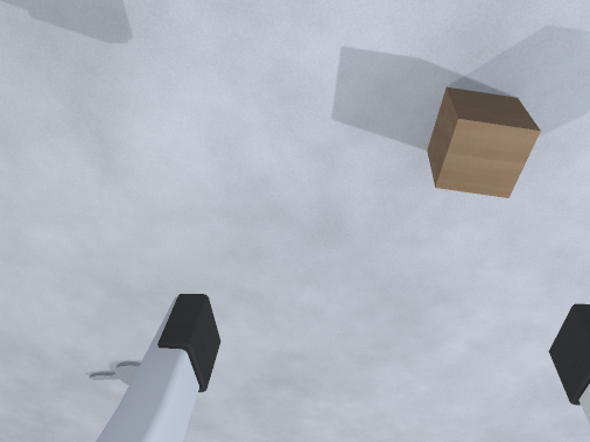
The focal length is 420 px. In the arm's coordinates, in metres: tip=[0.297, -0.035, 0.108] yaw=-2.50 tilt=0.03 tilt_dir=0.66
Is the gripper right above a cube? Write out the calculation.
Cube: at (480, 142)
Going straight down, the gripper lands at: (378, 142)
Error right in the image ≈ 0.036 m
Error up in the image ≈ 0.016 m
Image right, in the arm's axes = (cos(yaw), sin(yaw)) = (cos(-2.50), sin(-2.50)) = (-0.801, -0.598)
Image up, in the arm's axes = (-sin(yaw), cos(yaw)) = (0.598, -0.801)
Move = error right × image right + error up × image up = 0.036 × (-0.801, -0.598) + 0.016 × (0.598, -0.801) = (-0.019, -0.034) m
Goal = tip + move = (0.297, -0.035) + (-0.019, -0.034) = (0.278, -0.069) m
Distance to move = √((-0.019)² + (-0.034)²) = 0.039 m
Lined up (within 0.02 m)? 0.039 ≥ 0.02, so no
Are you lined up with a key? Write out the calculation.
Key: at (119, 372)
Going straight down, the gripper lands at: (378, 142)
Error right in the image ≈ -0.176 m
Error up in the image ≈ -0.193 m
Image right, in the arm's axes = (cos(yaw), sin(yaw)) = (cos(-2.50), sin(-2.50)) = (-0.801, -0.598)
Image up, in the arm's axes = (-sin(yaw), cos(yaw)) = (0.598, -0.801)
Move = error right × image right + error up × image up = -0.176 × (-0.801, -0.598) + (-0.193) × (0.598, -0.801) = (0.026, 0.260) m
Goal = tip + move = (0.297, -0.035) + (0.026, 0.260) = (0.323, 0.225) m
Distance to move = √(0.026² + 0.260²) = 0.261 m
Lined up (within 0.02 m)? 0.261 ≥ 0.02, so no
